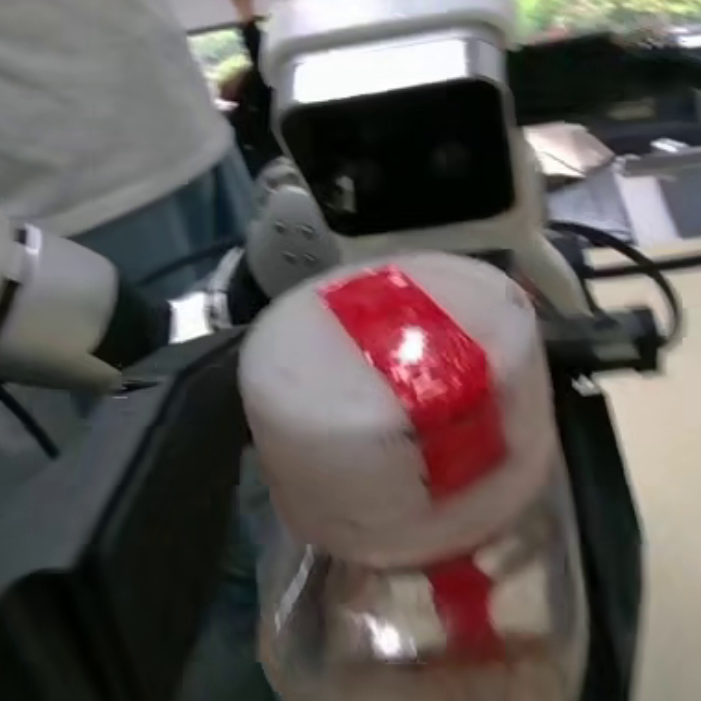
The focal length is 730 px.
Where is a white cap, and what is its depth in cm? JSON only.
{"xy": [386, 476], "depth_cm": 8.1}
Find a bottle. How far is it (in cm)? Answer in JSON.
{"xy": [349, 380], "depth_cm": 8.4}
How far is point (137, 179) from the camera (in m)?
0.845
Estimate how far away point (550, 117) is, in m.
0.139
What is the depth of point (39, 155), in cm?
76.6
